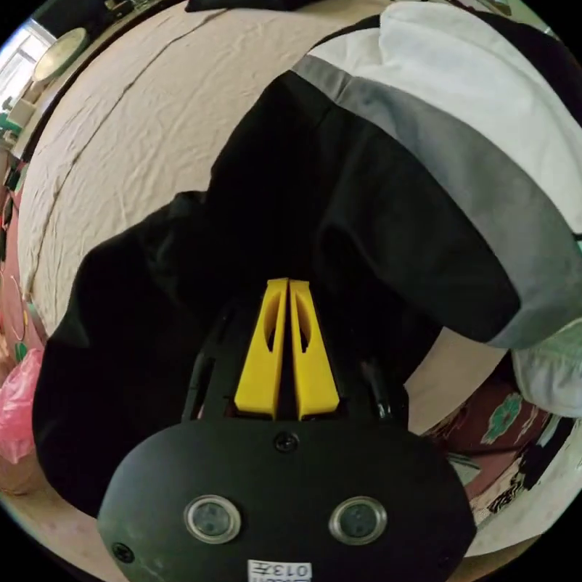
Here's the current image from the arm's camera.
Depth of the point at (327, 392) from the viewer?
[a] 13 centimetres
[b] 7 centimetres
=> b
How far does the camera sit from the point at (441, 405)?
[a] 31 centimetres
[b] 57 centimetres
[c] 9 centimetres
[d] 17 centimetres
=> d
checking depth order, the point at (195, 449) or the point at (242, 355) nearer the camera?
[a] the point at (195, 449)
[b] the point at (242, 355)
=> a
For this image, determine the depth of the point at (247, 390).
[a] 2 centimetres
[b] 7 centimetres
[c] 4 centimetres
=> b
